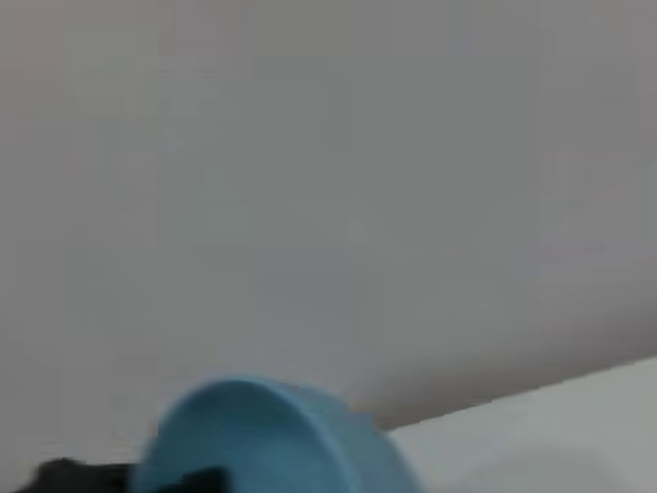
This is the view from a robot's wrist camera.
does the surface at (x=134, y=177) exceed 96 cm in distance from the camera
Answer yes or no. no
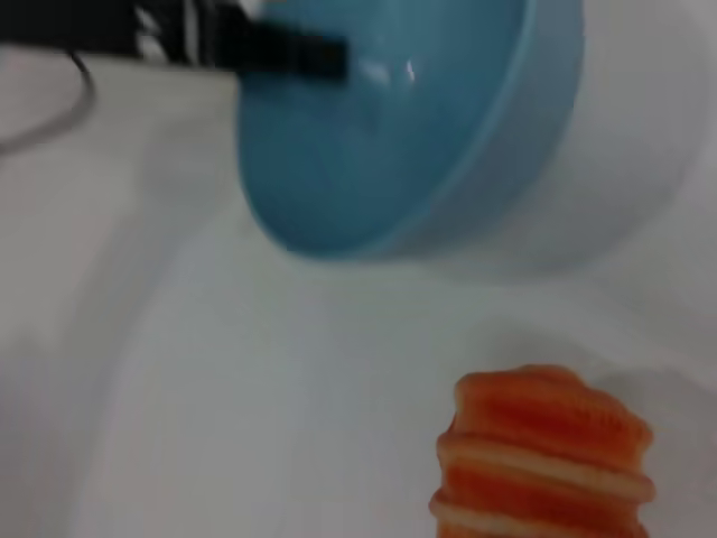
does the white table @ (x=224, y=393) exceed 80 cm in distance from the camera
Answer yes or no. no
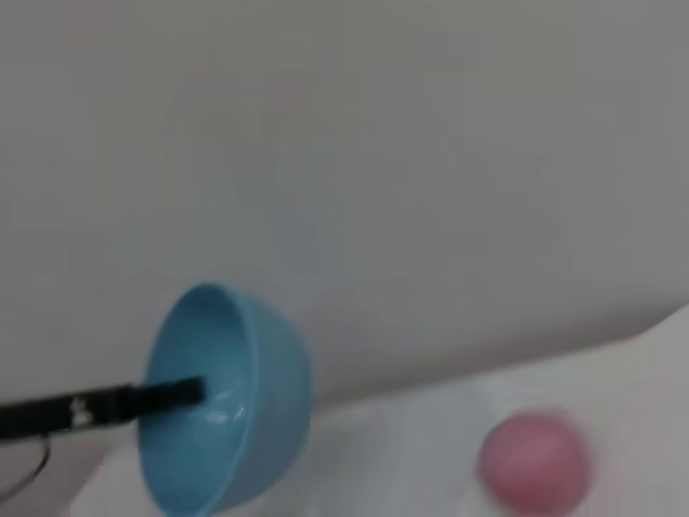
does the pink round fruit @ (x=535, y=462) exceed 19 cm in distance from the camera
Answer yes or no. yes
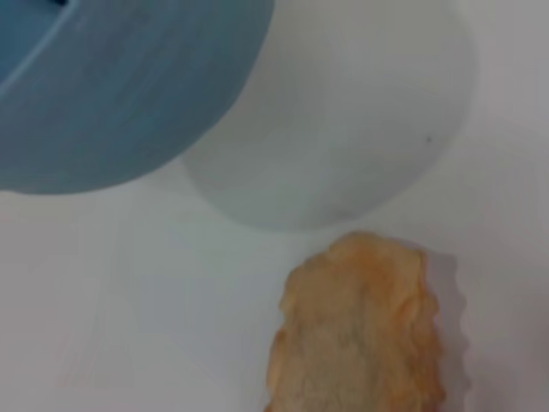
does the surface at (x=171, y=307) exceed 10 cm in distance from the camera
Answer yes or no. yes
